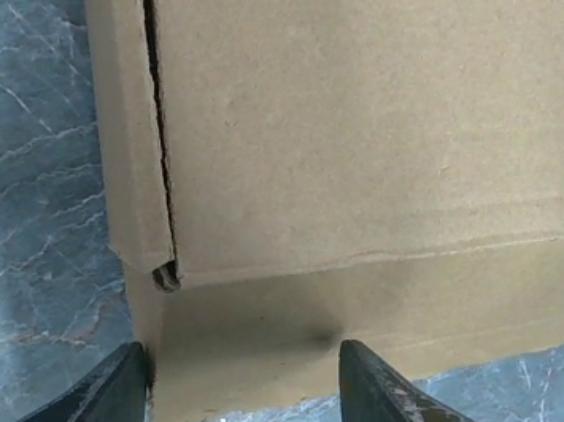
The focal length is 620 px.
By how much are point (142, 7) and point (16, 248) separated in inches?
2.95

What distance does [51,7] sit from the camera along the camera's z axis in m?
0.160

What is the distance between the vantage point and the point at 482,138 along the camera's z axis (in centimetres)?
14.7

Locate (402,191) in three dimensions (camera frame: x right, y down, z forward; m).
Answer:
(0.026, -0.004, 0.139)

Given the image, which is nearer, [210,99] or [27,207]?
[210,99]

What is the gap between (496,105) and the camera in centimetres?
14.9

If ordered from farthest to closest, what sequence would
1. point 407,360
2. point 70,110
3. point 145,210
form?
point 407,360 > point 70,110 > point 145,210

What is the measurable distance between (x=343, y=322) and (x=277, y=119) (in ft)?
0.180

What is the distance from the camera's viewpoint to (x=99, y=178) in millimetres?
167

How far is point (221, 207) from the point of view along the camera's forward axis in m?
0.125

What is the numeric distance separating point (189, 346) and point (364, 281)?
0.139ft

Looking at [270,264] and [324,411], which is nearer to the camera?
[270,264]

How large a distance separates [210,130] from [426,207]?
0.051 meters

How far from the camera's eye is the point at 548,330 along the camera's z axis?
20.5 centimetres

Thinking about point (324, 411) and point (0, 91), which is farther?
point (324, 411)

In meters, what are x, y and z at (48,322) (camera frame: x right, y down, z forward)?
(-0.064, 0.030, 0.163)

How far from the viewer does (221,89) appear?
125 millimetres

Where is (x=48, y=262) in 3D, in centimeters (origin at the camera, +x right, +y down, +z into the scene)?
(-6.3, 1.4, 16.3)

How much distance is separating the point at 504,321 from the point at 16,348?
0.141 metres

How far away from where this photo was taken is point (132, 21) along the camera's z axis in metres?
0.122

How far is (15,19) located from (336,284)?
104 millimetres

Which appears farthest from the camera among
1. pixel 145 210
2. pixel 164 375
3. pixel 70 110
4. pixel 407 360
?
pixel 407 360

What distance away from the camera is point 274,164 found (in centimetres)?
12.9
